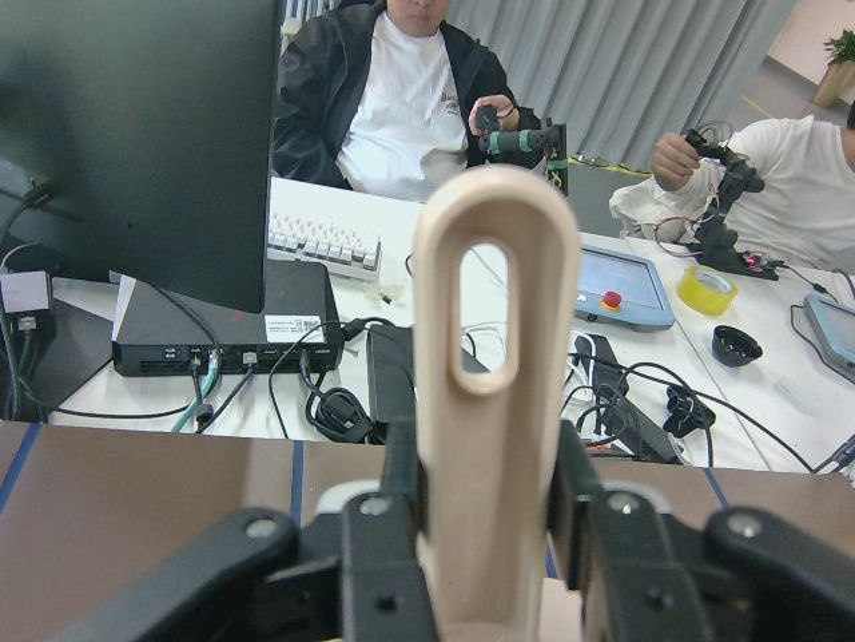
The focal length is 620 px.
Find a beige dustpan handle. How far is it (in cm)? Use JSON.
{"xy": [488, 427], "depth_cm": 14.0}
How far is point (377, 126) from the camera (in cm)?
149.2
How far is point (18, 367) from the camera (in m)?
0.661
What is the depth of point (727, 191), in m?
1.518
